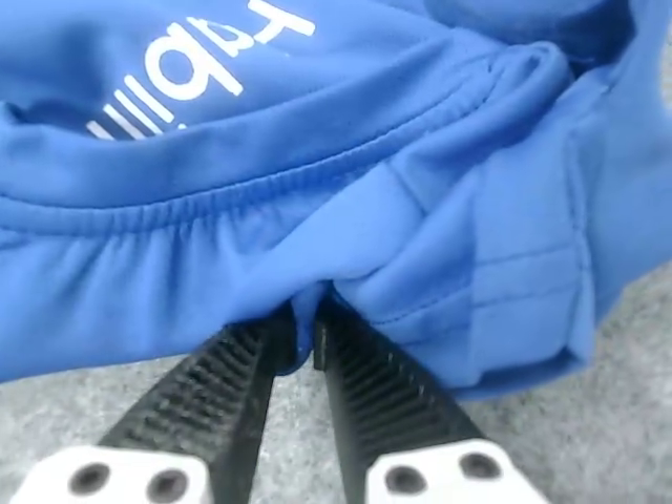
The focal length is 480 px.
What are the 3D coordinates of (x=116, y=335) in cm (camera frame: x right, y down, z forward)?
(-5.5, 2.2, 12.2)

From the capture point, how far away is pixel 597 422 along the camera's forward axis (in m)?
0.132

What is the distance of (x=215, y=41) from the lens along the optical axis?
119 millimetres

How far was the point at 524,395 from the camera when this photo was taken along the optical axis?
0.133 metres

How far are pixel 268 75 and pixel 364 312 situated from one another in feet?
0.208

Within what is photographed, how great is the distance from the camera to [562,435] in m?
0.132

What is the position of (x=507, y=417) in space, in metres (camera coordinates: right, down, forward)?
(0.049, 0.047, 0.132)

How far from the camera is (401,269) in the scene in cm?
11.0

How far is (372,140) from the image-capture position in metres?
0.125

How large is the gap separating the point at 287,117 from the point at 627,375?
0.116 meters

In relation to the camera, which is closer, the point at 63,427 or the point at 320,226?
the point at 320,226

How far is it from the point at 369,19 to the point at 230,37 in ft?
0.118

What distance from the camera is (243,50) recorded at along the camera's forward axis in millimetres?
119

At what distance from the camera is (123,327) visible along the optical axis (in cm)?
12.2

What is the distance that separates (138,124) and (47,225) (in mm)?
34

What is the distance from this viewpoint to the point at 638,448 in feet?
0.430

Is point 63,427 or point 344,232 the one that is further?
point 63,427

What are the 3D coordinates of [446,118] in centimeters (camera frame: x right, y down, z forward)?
(3.0, -3.3, 12.3)

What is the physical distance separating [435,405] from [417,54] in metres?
0.086

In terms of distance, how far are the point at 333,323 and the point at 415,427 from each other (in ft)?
0.124

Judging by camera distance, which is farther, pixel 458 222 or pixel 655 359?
pixel 655 359
